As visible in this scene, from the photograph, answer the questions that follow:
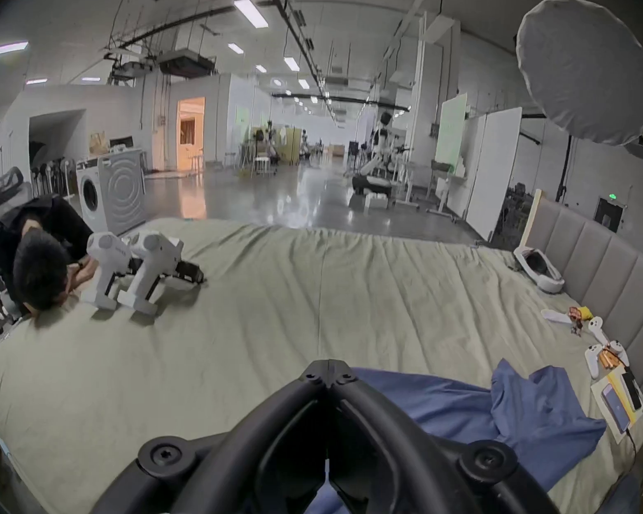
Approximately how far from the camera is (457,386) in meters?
0.326

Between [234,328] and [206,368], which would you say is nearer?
[206,368]

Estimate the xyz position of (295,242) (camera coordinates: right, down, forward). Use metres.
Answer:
(-0.093, -0.051, 0.842)

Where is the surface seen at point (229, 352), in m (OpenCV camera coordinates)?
(-0.169, 0.174, 0.384)

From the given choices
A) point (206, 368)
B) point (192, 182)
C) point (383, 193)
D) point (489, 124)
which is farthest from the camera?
point (192, 182)

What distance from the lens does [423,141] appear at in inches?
188.32

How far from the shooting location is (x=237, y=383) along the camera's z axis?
12.99 inches

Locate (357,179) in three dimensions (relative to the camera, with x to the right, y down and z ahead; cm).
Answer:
(63.2, -136.5, 393.3)

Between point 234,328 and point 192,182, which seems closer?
point 234,328

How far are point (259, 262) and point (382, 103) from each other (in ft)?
22.994

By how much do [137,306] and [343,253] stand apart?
24.78 inches

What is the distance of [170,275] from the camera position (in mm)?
505

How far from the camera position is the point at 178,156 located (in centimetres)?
574.3

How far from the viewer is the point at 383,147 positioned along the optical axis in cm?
360.7

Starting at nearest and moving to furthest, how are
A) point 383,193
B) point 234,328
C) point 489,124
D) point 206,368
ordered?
point 206,368 → point 234,328 → point 489,124 → point 383,193

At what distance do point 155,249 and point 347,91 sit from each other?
299.10 inches

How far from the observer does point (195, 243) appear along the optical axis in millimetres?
774

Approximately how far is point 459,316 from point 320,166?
6391mm

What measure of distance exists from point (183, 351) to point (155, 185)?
5562mm

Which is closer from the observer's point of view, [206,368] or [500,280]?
[206,368]

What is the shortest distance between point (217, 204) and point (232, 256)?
2.886m

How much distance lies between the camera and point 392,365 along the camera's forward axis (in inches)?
15.30

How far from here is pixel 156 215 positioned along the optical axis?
2.567m
